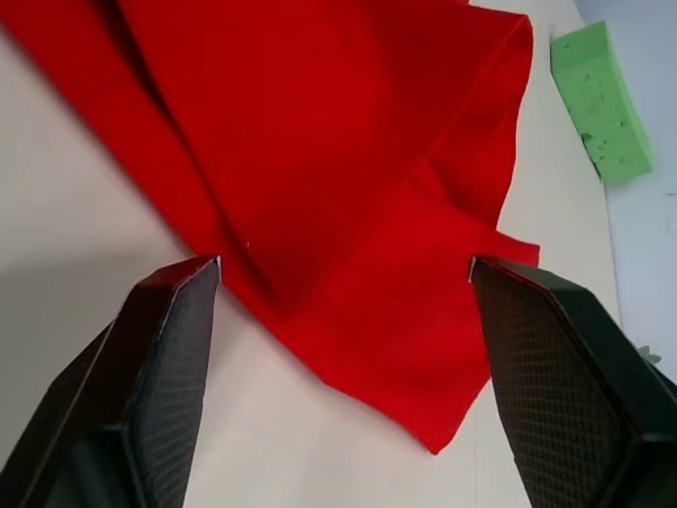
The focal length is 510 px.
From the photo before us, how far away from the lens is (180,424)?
0.072 meters

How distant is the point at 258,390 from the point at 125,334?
0.212 ft

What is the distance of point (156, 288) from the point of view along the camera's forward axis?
0.237 feet

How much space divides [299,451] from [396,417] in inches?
1.83

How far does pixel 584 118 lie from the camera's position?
20.61 inches

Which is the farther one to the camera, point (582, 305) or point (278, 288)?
point (278, 288)

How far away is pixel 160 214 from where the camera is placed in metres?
0.112

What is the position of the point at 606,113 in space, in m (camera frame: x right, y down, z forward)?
(0.262, -0.138, 0.515)

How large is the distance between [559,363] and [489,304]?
29mm

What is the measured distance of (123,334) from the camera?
0.212 feet

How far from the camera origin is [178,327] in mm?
70

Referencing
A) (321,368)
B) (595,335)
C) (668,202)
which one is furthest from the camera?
(668,202)

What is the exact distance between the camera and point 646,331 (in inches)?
21.46

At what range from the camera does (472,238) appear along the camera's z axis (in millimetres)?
209

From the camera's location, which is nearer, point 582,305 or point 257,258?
point 582,305

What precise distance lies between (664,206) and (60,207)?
0.648m

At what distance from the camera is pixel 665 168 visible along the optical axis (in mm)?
605

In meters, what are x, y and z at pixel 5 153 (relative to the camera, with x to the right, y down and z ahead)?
(-0.061, -0.018, 0.089)

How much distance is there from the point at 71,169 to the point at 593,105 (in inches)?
20.64

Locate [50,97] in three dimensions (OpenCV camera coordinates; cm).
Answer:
(-5.7, -3.1, 9.8)

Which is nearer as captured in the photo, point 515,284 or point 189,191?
point 515,284

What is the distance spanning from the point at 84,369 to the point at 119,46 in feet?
0.245

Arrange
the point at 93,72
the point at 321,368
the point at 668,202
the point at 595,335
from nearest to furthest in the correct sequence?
the point at 595,335, the point at 93,72, the point at 321,368, the point at 668,202
